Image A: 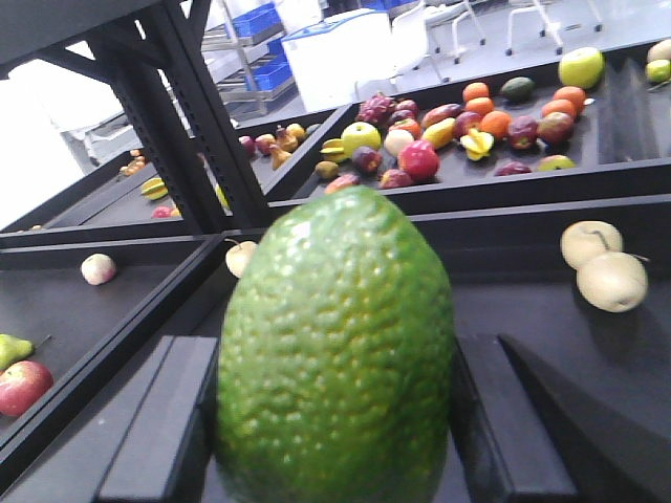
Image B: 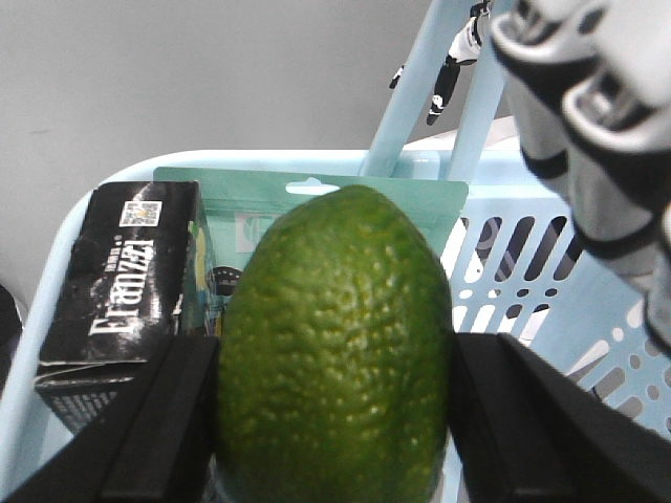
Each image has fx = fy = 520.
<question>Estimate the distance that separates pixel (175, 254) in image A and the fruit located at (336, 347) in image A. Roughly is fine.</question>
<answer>126 centimeters.</answer>
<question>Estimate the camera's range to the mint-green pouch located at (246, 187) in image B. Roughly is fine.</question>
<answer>23 centimeters.</answer>
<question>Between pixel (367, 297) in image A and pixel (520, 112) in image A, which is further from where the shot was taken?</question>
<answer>Pixel (520, 112) in image A.</answer>
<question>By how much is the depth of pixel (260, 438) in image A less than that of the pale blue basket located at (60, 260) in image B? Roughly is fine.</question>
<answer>9 centimeters.</answer>
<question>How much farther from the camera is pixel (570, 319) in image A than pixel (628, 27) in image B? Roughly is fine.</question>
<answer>67 centimeters.</answer>
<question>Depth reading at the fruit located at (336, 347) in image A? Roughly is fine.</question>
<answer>10 centimeters.</answer>
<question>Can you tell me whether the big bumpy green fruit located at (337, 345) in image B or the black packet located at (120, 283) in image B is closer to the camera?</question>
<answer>The big bumpy green fruit.</answer>
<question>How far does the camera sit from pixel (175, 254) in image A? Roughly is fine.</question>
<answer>130 centimeters.</answer>
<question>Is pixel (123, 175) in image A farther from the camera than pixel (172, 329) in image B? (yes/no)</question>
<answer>Yes.</answer>
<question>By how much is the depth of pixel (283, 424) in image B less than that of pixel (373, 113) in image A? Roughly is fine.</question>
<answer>153 centimeters.</answer>
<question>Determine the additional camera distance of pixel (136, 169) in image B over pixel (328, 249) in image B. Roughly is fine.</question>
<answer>12 centimeters.</answer>
